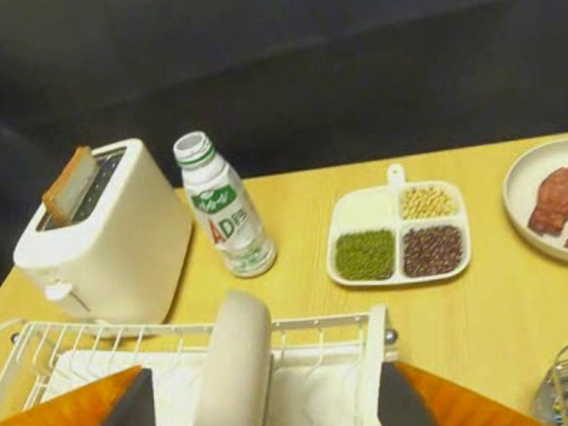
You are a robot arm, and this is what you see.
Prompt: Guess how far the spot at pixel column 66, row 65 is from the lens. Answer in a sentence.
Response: The distance from the camera to the spot at pixel column 66, row 65 is 65 cm.

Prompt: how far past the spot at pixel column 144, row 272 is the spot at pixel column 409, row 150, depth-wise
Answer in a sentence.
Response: The spot at pixel column 409, row 150 is more remote from the camera than the spot at pixel column 144, row 272 by 23 cm.

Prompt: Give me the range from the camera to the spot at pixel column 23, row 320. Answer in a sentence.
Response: The distance between the lens and the spot at pixel column 23, row 320 is 56 cm.

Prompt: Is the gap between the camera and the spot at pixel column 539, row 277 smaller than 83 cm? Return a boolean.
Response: true

